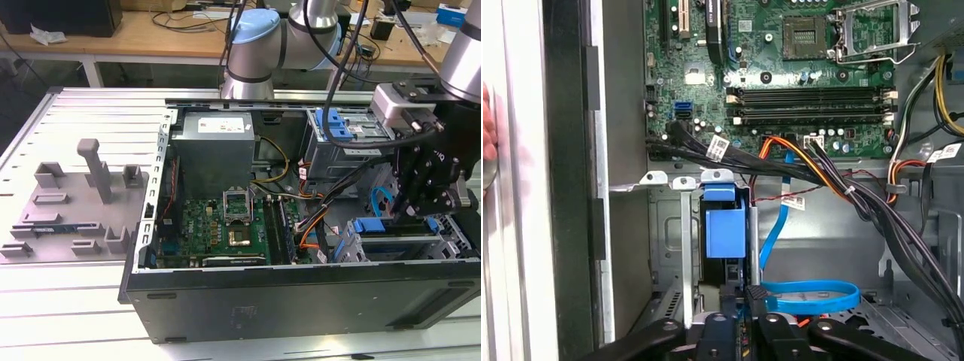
The estimated distance from the point at (615,26) to the disk at (725,226) is 6.2 in.
From the camera, the point at (615,26) is more distant than the disk at (725,226) by 1.7 in.
distance from the point at (589,264) to the point at (814,259) is roughly 9.5 in
Relative to the camera, the point at (589,264) sits at a depth of 5.8 in.
Measured point to point, the point at (780,278) and the point at (840,308) are 6.3 in apart.
Comparing the point at (814,259) and the point at (840,308), the smaller distance from the camera belongs to the point at (840,308).
